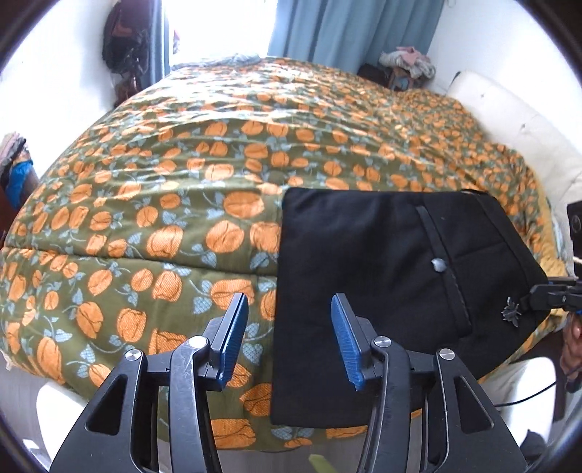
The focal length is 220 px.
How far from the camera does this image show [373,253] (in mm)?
224

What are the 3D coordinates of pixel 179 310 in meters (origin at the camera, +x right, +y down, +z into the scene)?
(-0.103, 0.066, 0.189)

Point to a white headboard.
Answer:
(516,119)

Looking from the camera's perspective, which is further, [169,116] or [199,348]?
[169,116]

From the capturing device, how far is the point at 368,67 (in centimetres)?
169.3

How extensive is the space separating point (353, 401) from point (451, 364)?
11.7 cm

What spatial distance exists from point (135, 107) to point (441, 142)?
44.98 inches

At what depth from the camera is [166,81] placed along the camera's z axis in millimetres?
687

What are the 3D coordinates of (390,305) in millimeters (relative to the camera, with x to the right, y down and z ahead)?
(98, 62, 193)

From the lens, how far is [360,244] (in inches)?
9.02

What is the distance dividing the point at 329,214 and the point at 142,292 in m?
0.226

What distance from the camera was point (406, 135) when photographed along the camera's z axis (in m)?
0.666

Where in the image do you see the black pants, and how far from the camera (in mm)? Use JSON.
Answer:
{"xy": [382, 291], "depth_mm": 202}

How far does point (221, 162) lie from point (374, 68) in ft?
7.698

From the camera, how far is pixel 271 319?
0.674 ft

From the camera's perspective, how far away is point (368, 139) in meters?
0.523

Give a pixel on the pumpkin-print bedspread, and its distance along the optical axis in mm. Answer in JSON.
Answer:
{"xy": [181, 181], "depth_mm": 309}

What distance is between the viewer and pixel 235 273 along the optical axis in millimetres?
238

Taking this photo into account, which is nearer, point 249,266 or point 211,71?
point 249,266

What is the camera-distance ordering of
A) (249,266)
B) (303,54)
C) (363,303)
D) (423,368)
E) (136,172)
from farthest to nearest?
(303,54)
(136,172)
(249,266)
(363,303)
(423,368)
